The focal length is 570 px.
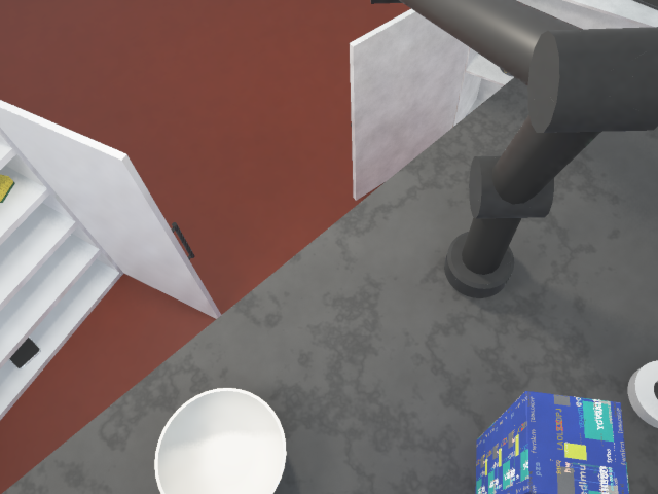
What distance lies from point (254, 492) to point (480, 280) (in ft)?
1.086

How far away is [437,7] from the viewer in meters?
0.491

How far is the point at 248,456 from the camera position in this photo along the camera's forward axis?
0.594 meters

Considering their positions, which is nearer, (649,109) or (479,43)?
(649,109)

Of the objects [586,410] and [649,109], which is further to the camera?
[586,410]

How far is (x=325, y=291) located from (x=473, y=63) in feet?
3.922

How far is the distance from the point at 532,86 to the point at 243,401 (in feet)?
1.383

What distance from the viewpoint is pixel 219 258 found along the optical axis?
173.6 cm

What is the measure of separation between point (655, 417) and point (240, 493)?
16.95 inches

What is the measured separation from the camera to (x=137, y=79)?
83.27 inches

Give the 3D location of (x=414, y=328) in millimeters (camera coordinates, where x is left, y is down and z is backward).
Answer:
(-99, 95, -655)

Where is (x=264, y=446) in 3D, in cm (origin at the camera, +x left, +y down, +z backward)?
(6.7, 20.9, -59.5)

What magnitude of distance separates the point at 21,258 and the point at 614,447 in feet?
4.592

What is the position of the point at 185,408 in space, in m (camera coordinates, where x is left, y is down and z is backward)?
(0.148, 0.166, -0.586)

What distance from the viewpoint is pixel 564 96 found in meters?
0.310

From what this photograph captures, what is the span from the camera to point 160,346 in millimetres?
1611

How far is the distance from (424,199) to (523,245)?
0.137 metres

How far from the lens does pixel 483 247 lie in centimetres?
59.4

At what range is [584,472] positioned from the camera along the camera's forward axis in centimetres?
38.5

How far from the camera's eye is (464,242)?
66.6 centimetres
